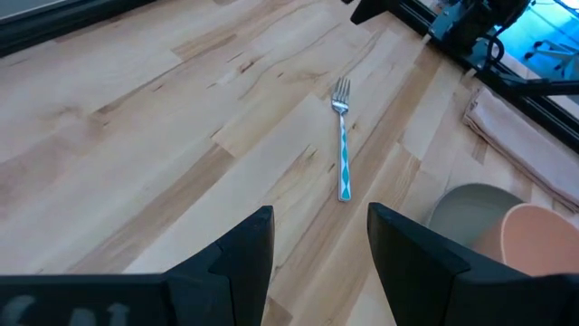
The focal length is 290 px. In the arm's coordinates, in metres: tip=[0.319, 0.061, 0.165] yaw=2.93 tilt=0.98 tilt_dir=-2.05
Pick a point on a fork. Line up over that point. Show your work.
Fork: pixel (342, 135)
Spot straight below the gripper: (231, 294)
Offset right in the picture ≈ 0.114 m
Offset up in the picture ≈ 0.188 m
Picture right, in the arm's axes = (cos(yaw), sin(yaw)) = (cos(2.93), sin(2.93)) = (-0.978, 0.210)
Picture up, in the arm's axes = (-sin(yaw), cos(yaw)) = (-0.210, -0.978)
Move = offset right × picture right + offset up × picture up = 0.114 × (-0.978, 0.210) + 0.188 × (-0.210, -0.978) = (-0.151, -0.160) m
Target = tip + move = (0.319, 0.061) + (-0.151, -0.160) = (0.168, -0.099) m
Length of the move = √((-0.151)² + (-0.160)²) = 0.220 m
Lined up to begin with (within 0.02 m)? 0.220 ≥ 0.02, so no
